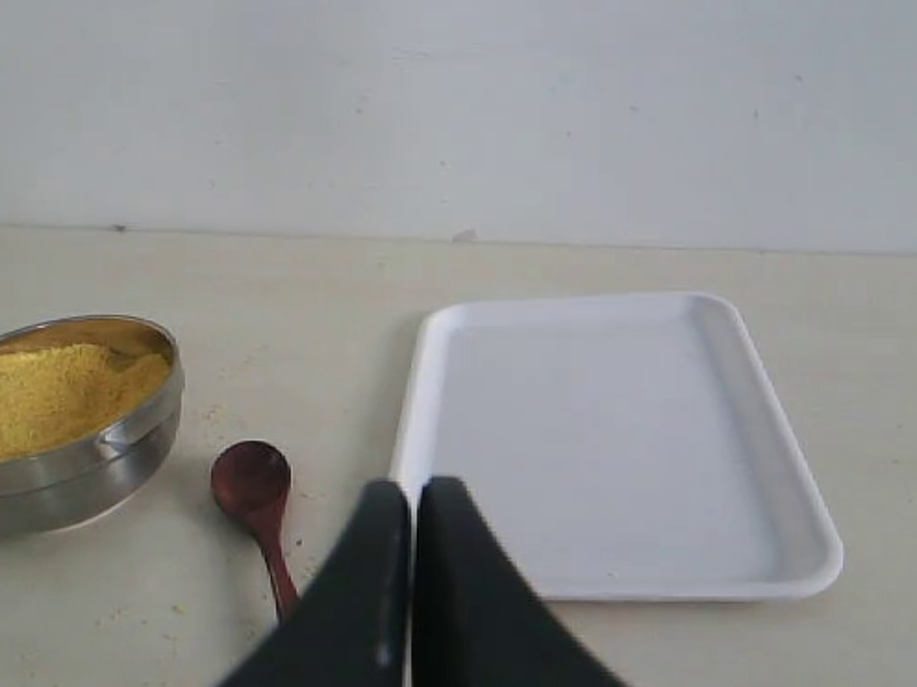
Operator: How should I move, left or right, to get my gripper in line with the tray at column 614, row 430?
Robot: right
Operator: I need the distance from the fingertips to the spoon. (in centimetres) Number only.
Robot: 35.9
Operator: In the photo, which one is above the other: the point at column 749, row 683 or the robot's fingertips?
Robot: The robot's fingertips.
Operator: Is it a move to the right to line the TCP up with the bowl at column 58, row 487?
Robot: No.
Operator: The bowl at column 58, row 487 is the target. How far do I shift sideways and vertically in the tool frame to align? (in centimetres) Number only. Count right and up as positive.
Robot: (-16.0, -15.4)
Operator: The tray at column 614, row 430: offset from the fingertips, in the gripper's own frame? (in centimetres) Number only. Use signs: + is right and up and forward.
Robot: (10.8, -16.2, 32.6)
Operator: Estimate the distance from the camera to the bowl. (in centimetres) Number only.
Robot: 41.8
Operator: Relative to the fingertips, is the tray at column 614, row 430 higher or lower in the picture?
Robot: Higher.
